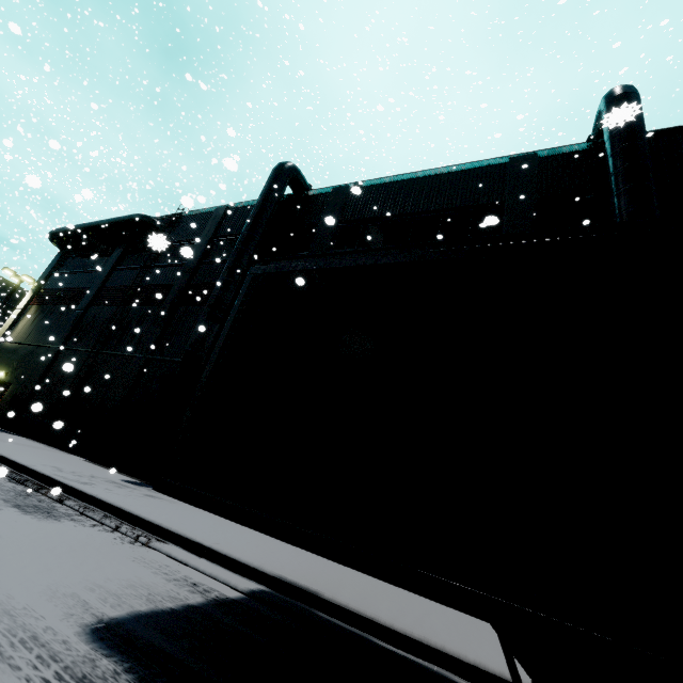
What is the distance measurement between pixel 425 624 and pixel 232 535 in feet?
14.1

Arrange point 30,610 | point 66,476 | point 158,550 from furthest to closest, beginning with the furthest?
point 66,476
point 158,550
point 30,610

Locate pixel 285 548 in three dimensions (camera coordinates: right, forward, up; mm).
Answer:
(-1240, 7559, -4571)

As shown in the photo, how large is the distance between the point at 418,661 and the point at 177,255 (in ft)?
70.5

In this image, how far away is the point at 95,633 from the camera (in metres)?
2.92

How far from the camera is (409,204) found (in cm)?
1477

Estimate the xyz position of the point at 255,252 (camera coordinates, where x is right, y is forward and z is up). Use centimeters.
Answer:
(-382, 1517, 396)

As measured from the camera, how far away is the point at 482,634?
5191mm

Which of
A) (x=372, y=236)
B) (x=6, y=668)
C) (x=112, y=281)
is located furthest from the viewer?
(x=112, y=281)

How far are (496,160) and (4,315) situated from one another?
57.3m

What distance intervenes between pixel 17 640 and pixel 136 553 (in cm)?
304

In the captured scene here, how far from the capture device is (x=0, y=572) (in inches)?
138

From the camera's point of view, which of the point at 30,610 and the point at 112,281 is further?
the point at 112,281

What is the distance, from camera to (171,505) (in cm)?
892

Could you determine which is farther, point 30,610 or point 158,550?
point 158,550

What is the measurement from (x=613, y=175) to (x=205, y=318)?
14.1 metres

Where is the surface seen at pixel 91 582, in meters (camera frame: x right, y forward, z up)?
(-2.82, 3.85, -2.71)

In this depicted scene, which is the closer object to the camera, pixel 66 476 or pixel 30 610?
pixel 30 610

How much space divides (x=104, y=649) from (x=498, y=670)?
401 cm

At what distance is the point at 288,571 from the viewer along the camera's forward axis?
564cm

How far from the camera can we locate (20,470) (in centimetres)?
869

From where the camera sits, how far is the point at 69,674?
236 centimetres

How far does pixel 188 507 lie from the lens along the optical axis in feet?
30.7
